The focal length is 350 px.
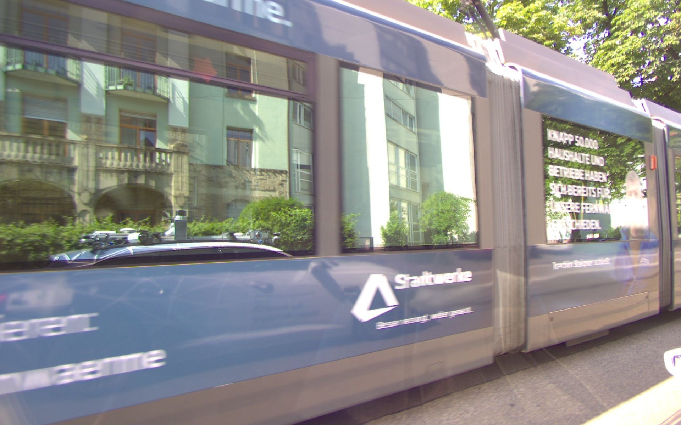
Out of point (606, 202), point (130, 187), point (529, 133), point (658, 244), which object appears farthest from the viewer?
point (658, 244)

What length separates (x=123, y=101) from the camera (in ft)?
12.0

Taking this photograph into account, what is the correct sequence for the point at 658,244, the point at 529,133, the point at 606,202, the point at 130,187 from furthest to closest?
the point at 658,244, the point at 606,202, the point at 529,133, the point at 130,187

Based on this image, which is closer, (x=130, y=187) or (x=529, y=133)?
(x=130, y=187)

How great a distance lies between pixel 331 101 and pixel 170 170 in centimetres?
257

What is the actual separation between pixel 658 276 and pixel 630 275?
849 millimetres

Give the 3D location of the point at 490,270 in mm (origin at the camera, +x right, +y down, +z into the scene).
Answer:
(1269, 463, 3012)

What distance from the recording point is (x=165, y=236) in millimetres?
1840

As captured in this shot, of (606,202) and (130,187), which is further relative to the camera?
(606,202)

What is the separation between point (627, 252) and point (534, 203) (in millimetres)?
1991

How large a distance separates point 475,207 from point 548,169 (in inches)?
41.6

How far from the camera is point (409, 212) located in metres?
2.94

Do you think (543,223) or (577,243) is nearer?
(543,223)

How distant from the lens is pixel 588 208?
3846 millimetres

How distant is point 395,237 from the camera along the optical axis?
2.68m

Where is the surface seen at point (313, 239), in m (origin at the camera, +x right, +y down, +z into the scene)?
(-0.37, 0.31, 4.46)

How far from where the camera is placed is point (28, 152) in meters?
1.58

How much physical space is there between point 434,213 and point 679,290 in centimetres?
482

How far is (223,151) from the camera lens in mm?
4338

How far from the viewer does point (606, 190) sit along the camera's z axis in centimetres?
414

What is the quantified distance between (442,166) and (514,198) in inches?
32.6

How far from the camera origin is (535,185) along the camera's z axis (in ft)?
11.3

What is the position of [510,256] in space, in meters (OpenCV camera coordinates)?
(1.55, 0.37, 3.24)
